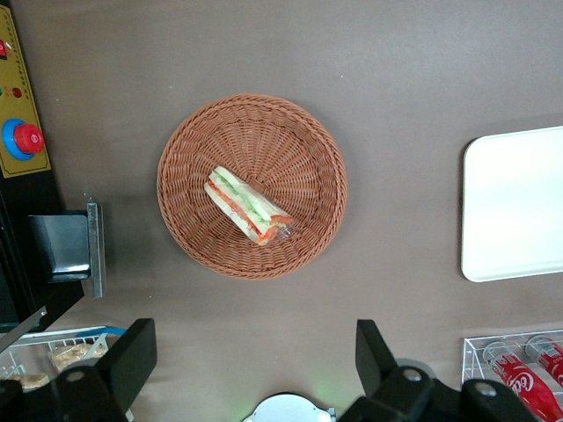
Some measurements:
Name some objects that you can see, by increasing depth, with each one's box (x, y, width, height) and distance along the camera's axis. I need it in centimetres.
- wrapped sandwich: [204, 166, 89, 79], 47.4 cm
- red emergency stop button: [13, 124, 32, 30], 49.7 cm
- brown wicker basket: [157, 94, 190, 186], 54.3 cm
- white tray: [462, 127, 101, 154], 58.5 cm
- red coca-cola bottle: [483, 342, 80, 80], 61.5 cm
- wrapped sandwich: [9, 373, 40, 17], 63.9 cm
- wrapped sandwich: [49, 343, 57, 29], 65.2 cm
- white wire basket: [0, 326, 126, 54], 67.2 cm
- white wire basket: [462, 330, 101, 75], 69.3 cm

